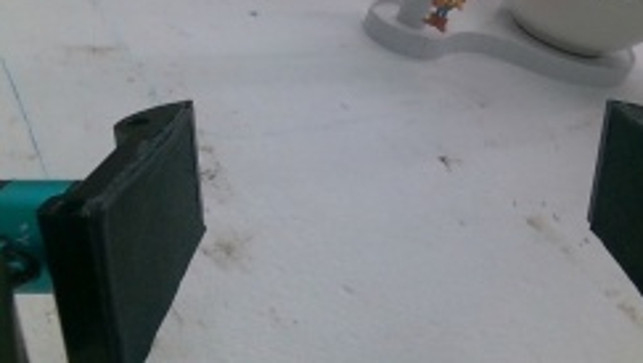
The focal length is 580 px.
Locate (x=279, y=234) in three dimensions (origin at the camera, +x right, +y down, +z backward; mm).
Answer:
(-15, 19, -215)

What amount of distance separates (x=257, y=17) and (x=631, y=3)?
0.241 meters

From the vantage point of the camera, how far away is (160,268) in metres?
0.086

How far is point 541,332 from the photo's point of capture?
21.1cm

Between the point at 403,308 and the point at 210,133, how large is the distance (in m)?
0.111

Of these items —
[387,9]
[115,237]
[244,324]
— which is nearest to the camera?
[115,237]

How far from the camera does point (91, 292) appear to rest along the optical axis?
0.237ft

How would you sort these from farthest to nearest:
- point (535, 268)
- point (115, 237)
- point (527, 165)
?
point (527, 165), point (535, 268), point (115, 237)

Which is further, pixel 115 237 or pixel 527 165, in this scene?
pixel 527 165

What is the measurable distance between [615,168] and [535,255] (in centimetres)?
15.4

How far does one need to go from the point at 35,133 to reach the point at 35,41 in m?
0.071

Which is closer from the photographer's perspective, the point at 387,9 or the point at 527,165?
the point at 527,165

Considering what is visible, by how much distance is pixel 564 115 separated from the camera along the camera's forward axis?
0.358 meters

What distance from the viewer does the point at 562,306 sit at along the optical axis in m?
0.224

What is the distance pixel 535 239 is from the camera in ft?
0.826

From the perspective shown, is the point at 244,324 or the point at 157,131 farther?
the point at 244,324

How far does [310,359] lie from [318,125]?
12.6 cm

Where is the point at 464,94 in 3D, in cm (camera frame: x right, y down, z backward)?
(8.7, -5.4, -34.5)

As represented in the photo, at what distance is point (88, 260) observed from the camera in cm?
7.1

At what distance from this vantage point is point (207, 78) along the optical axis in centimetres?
28.2

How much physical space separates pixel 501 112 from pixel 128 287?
29.7 centimetres

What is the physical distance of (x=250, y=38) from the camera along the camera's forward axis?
1.068 ft

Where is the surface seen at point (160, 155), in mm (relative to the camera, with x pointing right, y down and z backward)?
(-23, -4, -85)
